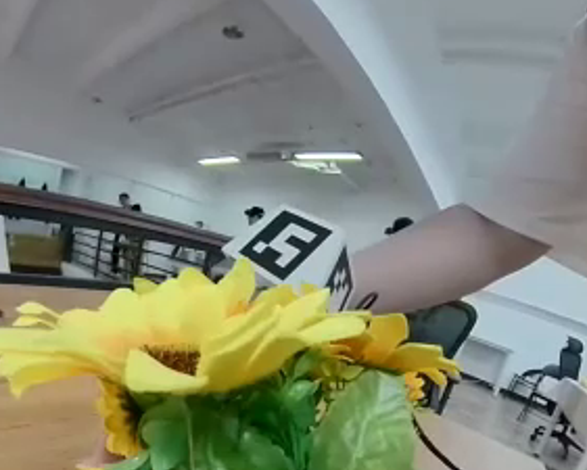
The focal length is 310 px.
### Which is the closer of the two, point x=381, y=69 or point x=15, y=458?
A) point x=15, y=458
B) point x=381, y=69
A

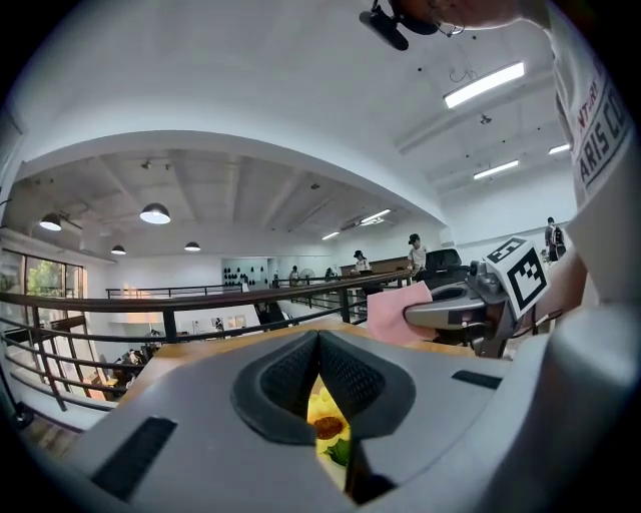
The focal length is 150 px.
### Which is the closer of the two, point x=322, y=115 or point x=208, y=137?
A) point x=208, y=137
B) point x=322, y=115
A

